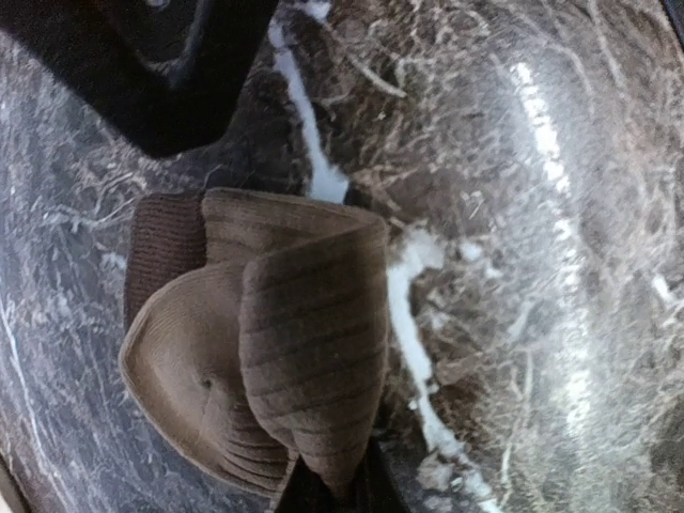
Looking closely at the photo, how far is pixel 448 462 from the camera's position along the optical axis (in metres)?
0.092

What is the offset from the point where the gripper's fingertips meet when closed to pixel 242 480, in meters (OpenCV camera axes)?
(-0.031, 0.019, 0.009)

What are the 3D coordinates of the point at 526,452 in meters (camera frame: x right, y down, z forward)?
(0.055, 0.056, 0.085)

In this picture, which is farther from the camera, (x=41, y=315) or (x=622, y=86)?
(x=41, y=315)

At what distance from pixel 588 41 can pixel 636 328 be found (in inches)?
3.01

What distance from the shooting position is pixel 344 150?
0.091 m

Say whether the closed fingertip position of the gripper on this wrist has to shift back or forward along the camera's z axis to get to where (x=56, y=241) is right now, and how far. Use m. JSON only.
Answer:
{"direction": "forward", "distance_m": 0.041}

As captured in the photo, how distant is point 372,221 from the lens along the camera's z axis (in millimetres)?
85

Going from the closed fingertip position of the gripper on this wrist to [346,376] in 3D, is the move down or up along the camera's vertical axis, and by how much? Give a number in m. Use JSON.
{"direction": "up", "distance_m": 0.028}

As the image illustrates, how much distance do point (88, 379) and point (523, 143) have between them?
18.8 cm

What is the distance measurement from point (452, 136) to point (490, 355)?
0.182 ft

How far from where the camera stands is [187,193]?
10.5cm

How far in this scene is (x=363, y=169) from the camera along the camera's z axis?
9.0 cm

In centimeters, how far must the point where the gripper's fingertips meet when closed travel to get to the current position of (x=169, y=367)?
5.6

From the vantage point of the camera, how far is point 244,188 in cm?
10.0

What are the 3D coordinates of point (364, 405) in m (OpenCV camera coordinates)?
(0.007, 0.030, 0.072)

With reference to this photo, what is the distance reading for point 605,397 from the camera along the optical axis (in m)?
0.077

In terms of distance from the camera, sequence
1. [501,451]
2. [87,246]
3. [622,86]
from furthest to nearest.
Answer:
[87,246] > [501,451] > [622,86]

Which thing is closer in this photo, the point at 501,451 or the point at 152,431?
the point at 501,451

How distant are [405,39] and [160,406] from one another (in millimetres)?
131

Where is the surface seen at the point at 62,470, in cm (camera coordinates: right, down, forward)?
(-17.7, 13.9, 16.6)

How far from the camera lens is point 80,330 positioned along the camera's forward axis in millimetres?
133

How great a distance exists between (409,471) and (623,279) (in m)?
0.081

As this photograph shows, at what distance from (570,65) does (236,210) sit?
9.5cm

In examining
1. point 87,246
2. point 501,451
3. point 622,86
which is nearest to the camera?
point 622,86

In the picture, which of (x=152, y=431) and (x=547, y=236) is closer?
(x=547, y=236)

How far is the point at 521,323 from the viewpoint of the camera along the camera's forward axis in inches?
3.26
